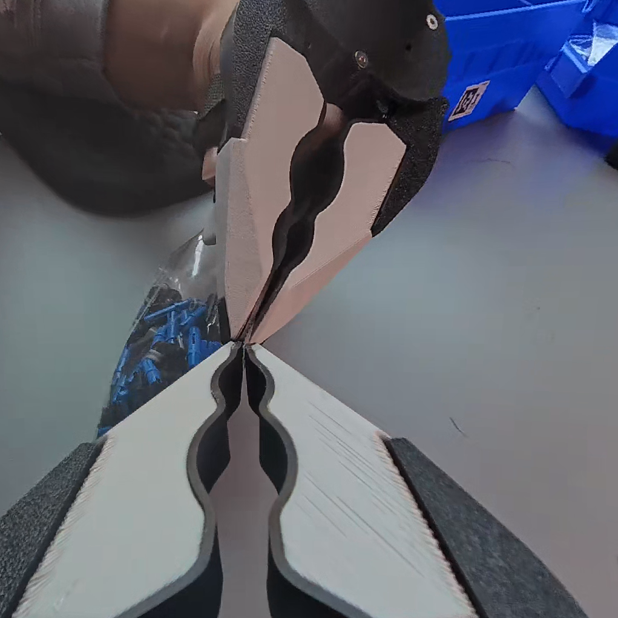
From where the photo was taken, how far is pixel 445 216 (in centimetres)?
41.2

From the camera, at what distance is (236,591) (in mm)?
170

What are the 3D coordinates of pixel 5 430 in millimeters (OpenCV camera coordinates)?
(-131, 52, 190)

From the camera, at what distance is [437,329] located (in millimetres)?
314

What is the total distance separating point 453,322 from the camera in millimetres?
324

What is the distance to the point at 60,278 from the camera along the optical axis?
10.21 inches

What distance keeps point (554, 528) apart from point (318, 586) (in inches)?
8.49

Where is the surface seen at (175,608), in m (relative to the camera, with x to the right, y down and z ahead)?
(-0.018, 0.041, 0.059)

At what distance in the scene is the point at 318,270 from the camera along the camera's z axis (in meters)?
0.172

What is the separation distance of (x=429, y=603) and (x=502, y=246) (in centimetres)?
37.0

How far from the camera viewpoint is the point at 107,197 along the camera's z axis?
1.000 ft

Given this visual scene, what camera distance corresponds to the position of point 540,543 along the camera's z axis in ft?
0.737

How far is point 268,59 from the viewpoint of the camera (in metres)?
0.177

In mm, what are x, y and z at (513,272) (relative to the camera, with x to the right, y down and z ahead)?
(143, -20, 382)
